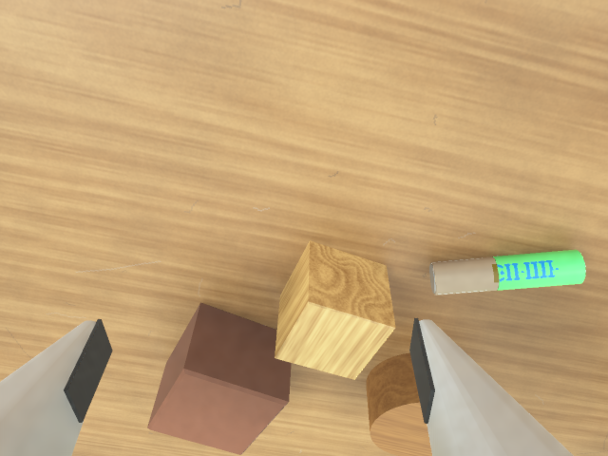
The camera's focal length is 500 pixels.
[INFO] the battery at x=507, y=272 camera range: 0.150 meters
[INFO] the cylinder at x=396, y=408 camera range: 0.175 meters
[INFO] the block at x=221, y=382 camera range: 0.155 meters
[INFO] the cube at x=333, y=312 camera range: 0.136 meters
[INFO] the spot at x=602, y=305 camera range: 0.170 meters
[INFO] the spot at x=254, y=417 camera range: 0.165 meters
